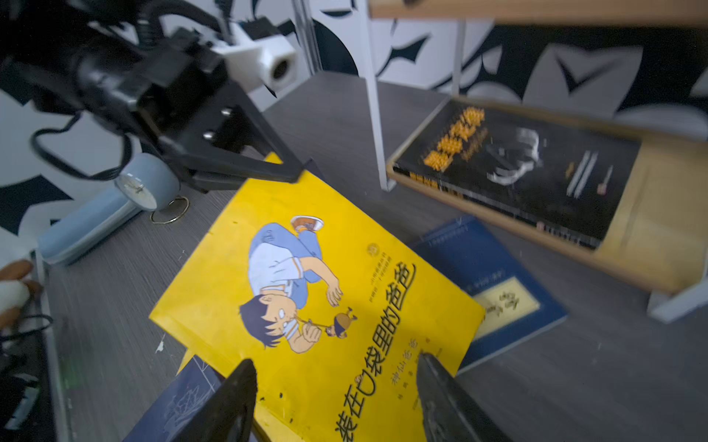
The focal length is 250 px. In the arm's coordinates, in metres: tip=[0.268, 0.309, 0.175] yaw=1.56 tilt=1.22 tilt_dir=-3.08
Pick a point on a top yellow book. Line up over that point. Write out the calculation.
Top yellow book: at (306, 291)
Spot straight below the gripper: (368, 409)
Error right in the picture: about -0.034 m
Error up in the picture: about 0.057 m
Picture right, in the arm's axes = (cos(yaw), sin(yaw)) = (cos(1.56), sin(1.56)) = (0.011, 1.000)
Picture up, in the arm's axes = (-sin(yaw), cos(yaw)) = (-1.000, 0.011)
Move = error right * picture right + error up * picture up = -0.034 * (0.011, 1.000) + 0.057 * (-1.000, 0.011) = (-0.057, -0.033) m
Goal = tip + move = (0.268, 0.309) + (-0.057, -0.033) = (0.211, 0.276) m
Distance to move = sqrt((-0.057)^2 + (-0.033)^2) = 0.066 m
Lined up before moving (within 0.02 m)? 0.066 >= 0.02, so no
